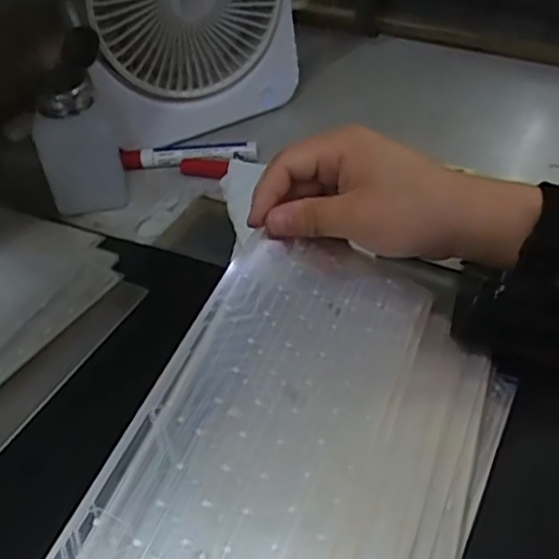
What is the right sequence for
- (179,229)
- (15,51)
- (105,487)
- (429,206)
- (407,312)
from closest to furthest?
1. (105,487)
2. (429,206)
3. (407,312)
4. (179,229)
5. (15,51)

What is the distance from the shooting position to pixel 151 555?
292mm

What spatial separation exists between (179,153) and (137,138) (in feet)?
0.182

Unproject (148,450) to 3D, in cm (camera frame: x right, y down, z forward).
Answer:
(-6.1, 8.1, 31.5)

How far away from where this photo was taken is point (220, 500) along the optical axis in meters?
0.310

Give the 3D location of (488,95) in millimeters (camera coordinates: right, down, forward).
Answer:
(209, -184, 635)

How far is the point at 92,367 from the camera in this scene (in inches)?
23.08

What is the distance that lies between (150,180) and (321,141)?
0.242 meters

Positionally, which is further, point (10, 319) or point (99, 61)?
point (99, 61)

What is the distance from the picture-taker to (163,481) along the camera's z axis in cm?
31.0

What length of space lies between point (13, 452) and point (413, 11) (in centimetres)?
63.5

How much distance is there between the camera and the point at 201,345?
34.4cm

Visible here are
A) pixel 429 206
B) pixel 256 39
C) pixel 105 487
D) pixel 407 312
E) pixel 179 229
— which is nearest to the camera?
pixel 105 487

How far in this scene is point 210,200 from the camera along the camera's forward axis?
53.6 centimetres

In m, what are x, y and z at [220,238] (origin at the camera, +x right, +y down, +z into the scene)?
(-0.043, -0.031, 0.488)

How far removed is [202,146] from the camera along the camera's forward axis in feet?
1.895

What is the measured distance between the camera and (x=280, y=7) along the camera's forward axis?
56.4cm

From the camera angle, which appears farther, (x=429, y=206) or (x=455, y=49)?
(x=455, y=49)

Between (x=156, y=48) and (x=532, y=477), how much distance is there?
435 mm

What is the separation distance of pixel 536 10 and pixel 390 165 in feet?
1.575

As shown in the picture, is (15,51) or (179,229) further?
(15,51)

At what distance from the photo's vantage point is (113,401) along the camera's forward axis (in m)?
0.595
